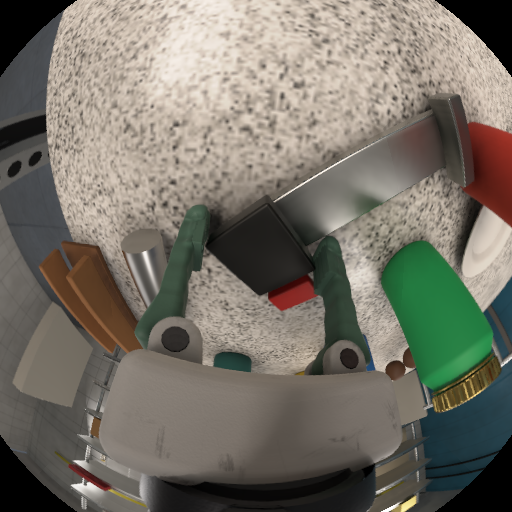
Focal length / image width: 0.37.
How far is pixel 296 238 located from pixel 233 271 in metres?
0.048

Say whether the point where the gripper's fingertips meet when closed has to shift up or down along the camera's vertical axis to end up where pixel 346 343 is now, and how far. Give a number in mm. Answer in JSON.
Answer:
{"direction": "down", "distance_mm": 49}

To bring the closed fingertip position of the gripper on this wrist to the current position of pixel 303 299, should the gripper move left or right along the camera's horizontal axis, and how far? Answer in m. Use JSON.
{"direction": "right", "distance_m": 0.030}

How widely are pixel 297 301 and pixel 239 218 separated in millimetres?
76

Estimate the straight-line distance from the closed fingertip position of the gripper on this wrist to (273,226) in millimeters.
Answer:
30

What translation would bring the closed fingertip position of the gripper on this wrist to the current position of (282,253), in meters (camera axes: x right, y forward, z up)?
(0.010, -0.018, -0.012)

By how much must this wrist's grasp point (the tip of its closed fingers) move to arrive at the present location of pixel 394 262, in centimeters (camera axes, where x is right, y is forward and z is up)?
(12.5, 1.0, -2.0)

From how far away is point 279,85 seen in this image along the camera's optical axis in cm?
7.9

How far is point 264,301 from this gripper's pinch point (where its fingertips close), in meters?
0.088

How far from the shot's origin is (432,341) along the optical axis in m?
0.083

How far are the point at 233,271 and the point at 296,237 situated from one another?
1.90 inches

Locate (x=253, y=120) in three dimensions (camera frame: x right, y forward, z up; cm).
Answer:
(-0.2, 9.4, 8.2)

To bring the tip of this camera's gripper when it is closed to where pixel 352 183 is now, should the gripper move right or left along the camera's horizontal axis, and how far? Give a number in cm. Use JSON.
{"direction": "right", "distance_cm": 5.6}

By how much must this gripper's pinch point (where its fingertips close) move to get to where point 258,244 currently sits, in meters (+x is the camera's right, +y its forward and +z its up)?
(-0.005, -0.021, -0.007)

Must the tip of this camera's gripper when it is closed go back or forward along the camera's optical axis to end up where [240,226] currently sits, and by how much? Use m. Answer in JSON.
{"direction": "back", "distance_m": 0.029}

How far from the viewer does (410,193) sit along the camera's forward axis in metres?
0.113

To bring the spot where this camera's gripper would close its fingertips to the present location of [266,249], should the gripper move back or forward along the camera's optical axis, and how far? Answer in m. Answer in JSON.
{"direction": "back", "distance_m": 0.019}

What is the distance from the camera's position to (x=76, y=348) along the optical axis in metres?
0.556

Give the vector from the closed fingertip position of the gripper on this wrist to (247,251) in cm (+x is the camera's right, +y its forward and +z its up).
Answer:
(-1.1, -1.8, -1.1)

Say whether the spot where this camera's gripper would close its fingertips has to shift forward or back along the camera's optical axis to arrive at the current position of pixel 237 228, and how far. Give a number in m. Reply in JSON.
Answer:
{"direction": "back", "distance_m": 0.028}
